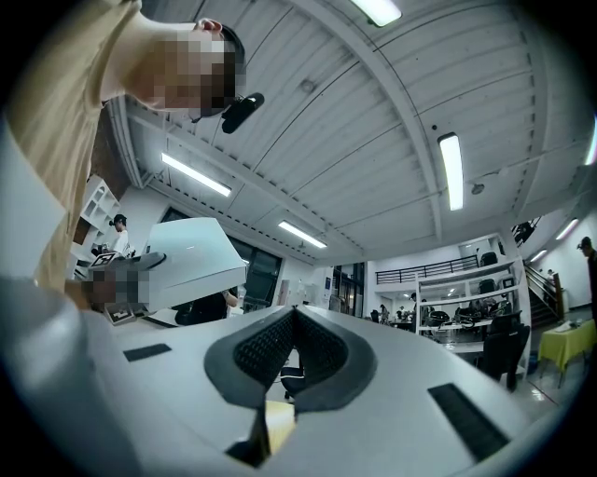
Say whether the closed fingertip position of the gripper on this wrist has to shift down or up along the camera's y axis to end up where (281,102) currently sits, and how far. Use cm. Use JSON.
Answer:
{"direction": "up", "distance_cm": 134.7}

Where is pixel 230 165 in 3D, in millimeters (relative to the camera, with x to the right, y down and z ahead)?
(-956, -951, 1738)

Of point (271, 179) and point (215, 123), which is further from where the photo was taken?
point (271, 179)

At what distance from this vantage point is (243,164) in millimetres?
1865

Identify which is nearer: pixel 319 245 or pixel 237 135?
pixel 237 135

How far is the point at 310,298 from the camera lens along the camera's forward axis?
3.832m

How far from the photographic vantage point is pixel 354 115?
42.65 inches

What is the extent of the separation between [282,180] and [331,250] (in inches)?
99.40

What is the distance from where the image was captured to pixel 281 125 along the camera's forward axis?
1.312 m

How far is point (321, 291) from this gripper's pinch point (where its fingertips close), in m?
4.887

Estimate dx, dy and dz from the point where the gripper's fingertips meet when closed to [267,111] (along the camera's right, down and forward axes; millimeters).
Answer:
(-332, -1332, 1075)

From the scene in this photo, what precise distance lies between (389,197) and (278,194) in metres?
1.710

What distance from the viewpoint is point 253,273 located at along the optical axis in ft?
12.605

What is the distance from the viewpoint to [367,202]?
2090mm

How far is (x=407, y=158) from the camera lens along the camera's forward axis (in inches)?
51.42

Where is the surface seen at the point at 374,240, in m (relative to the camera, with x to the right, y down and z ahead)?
(1.716, 0.164, 3.024)

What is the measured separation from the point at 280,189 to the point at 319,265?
10.067 ft

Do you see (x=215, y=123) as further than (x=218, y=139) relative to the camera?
No

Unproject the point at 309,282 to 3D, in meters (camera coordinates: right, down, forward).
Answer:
(0.306, 1.596, 4.435)

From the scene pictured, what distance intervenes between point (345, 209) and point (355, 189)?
0.473m

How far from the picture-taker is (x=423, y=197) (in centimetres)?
168.0

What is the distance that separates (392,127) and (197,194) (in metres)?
3.561

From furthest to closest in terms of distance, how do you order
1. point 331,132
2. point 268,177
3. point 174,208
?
point 174,208
point 268,177
point 331,132

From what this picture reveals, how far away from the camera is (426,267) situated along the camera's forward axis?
4532 mm

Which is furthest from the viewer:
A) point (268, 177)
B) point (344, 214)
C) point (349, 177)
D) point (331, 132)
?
point (344, 214)

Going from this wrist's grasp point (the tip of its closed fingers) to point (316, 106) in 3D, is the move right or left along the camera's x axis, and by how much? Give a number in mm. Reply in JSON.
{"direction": "right", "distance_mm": 170}

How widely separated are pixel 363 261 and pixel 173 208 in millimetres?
5154
